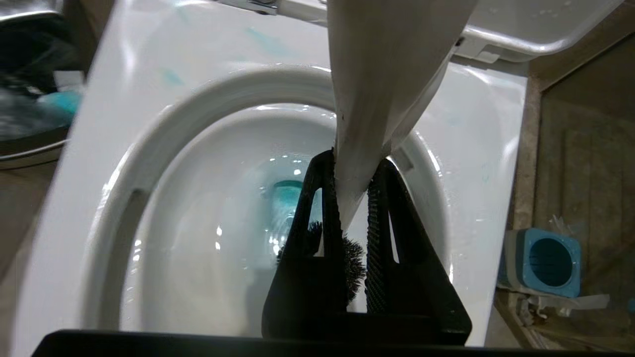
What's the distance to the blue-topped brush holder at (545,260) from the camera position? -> 549 millimeters
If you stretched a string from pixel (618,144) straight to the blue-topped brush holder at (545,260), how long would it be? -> 498 millimeters
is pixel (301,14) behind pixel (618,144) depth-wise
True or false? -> false
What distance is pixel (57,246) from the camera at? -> 245 millimeters
